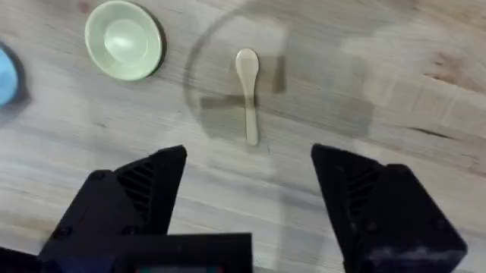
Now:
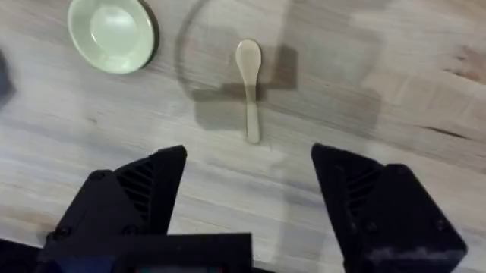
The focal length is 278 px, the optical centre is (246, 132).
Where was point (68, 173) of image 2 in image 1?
[75, 178]
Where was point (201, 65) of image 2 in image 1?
[204, 72]
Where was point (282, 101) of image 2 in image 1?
[278, 105]
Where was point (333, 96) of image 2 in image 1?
[325, 100]
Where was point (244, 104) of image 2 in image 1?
[244, 108]
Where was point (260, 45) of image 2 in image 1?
[258, 54]
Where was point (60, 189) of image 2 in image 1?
[66, 195]
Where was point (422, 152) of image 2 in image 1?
[410, 152]
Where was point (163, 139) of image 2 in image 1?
[167, 143]
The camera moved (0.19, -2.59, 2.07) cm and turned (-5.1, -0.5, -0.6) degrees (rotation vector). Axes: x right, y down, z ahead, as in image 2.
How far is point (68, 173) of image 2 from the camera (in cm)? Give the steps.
Same point in image 1: (75, 178)
Lens distortion: small
With the camera's turn undone = (75, 178) rotated by (5.1, 0.5, 0.6) degrees = (80, 151)
Disparity in y = 151 - 173 = -22 px
Pixels from centre = 151 - 132 = 19 px
Depth = (focal length * move down - pixels from centre * move ahead) / disparity = (278 * (-2.59) - 19 * 2.07) / (-22) = (-720.02 - 39.33) / (-22) = -759.35 / (-22) = 34.5 cm
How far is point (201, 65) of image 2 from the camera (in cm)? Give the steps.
Same point in image 1: (204, 72)
Lens distortion: small
With the camera's turn undone = (204, 72) rotated by (5.1, 0.5, 0.6) degrees = (206, 45)
Disparity in y = 45 - 65 = -20 px
Pixels from centre = 45 - 132 = -87 px
Depth = (focal length * move down - pixels from centre * move ahead) / disparity = (278 * (-2.59) - (-87) * 2.07) / (-20) = (-720.02 - (-180.09)) / (-20) = -539.93 / (-20) = 27.0 cm
